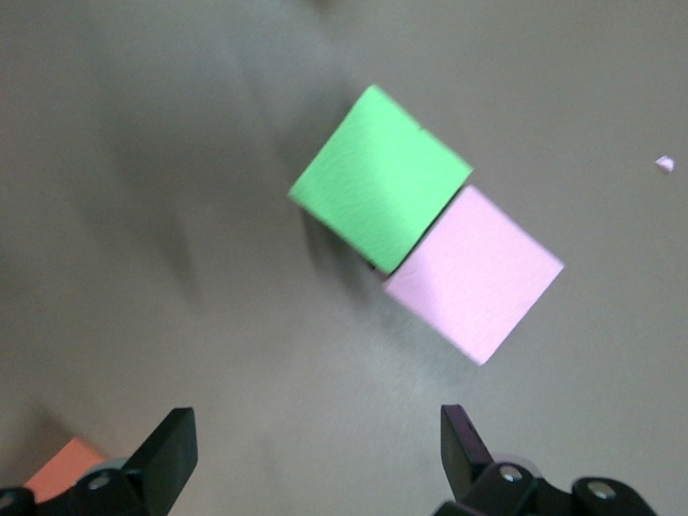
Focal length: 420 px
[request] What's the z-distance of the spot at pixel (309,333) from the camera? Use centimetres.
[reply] That's 24.9 centimetres.
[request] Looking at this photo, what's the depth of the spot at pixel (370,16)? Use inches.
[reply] Around 9.1 inches.
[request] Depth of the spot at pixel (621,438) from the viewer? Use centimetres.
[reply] About 26.7 centimetres.
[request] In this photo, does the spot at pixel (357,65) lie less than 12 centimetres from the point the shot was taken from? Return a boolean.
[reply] false
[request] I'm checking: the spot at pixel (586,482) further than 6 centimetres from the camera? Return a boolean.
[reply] true
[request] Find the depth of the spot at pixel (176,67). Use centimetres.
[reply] It's about 22.8 centimetres away.
